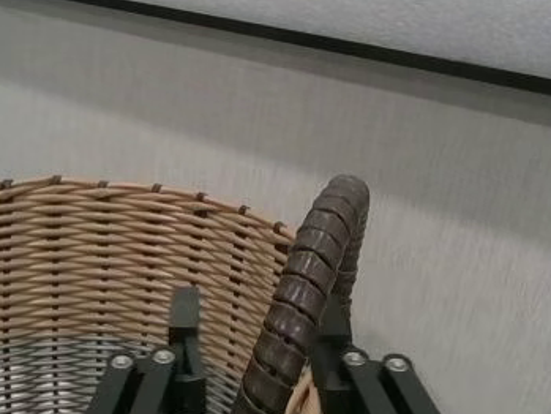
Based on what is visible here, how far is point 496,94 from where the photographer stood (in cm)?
47.2

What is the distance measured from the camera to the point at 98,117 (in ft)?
2.18

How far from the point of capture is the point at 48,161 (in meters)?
0.72

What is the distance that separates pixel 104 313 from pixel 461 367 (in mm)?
307

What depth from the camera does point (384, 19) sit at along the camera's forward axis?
471mm

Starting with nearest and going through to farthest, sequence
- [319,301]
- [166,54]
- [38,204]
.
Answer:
[319,301] → [38,204] → [166,54]

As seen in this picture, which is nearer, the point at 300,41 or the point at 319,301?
the point at 319,301

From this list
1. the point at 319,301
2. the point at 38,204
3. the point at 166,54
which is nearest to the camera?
the point at 319,301

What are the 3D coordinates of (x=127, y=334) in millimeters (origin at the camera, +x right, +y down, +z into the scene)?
(-113, 96, 473)

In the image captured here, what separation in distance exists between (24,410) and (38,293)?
9.2 centimetres

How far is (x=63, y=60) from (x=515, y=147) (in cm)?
46.4

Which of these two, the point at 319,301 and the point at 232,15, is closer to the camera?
the point at 319,301

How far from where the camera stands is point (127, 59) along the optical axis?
0.62m

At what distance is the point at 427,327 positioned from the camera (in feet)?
1.86

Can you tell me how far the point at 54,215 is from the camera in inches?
17.55

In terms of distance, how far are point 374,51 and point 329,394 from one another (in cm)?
37.6

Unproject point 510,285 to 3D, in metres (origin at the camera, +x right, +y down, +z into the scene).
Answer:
(0.184, 0.060, 0.519)

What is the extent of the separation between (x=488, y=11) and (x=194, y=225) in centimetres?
25.5

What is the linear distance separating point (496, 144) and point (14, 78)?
536mm

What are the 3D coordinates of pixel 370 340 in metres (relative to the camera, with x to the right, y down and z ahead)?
(0.085, 0.121, 0.598)

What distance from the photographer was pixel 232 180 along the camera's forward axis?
609 millimetres

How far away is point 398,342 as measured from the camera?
1.917 ft

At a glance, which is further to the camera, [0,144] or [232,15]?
[0,144]
